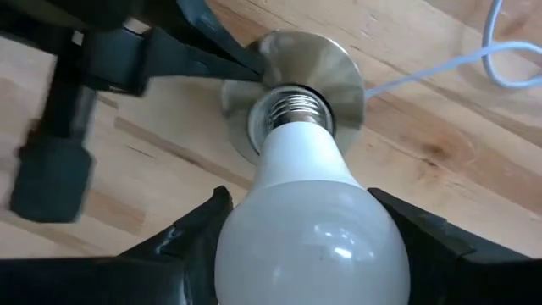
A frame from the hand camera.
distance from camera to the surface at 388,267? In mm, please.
68
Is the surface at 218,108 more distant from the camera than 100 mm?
Yes
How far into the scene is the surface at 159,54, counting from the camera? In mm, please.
116
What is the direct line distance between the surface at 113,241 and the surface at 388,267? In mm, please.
265
